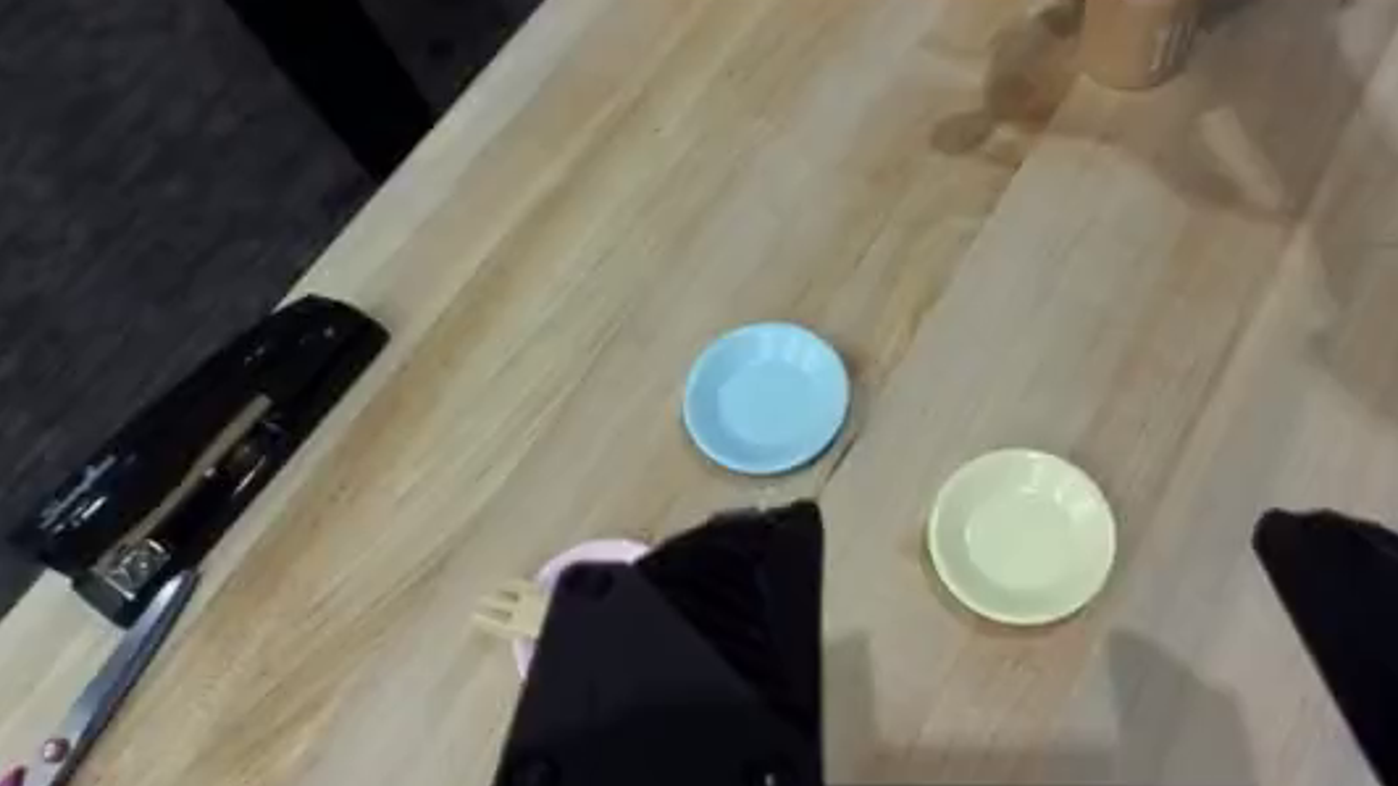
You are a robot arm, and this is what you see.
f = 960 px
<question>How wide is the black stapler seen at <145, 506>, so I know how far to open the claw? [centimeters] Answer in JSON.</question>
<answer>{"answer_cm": 6.0}</answer>
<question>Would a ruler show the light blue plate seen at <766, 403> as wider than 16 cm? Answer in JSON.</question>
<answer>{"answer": false}</answer>
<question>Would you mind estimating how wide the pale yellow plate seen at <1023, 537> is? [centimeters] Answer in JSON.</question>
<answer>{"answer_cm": 7.9}</answer>
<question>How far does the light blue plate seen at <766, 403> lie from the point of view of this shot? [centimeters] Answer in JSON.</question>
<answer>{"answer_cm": 45.9}</answer>
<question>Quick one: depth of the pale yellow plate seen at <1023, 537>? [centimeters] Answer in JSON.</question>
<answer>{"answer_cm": 41.9}</answer>
